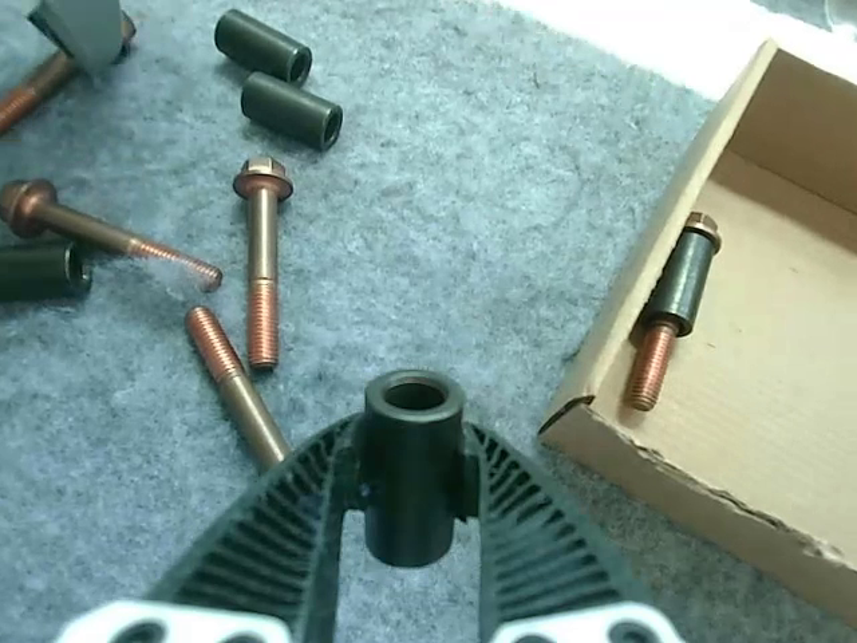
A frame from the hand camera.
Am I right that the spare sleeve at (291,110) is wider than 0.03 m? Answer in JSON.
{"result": false}

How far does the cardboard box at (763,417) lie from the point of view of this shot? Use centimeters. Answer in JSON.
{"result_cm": 20.9}

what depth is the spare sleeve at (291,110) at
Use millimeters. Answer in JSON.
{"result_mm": 223}

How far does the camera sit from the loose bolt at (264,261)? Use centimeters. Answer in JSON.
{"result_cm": 20.4}

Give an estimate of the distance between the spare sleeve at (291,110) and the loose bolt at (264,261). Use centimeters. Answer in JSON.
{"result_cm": 6.1}

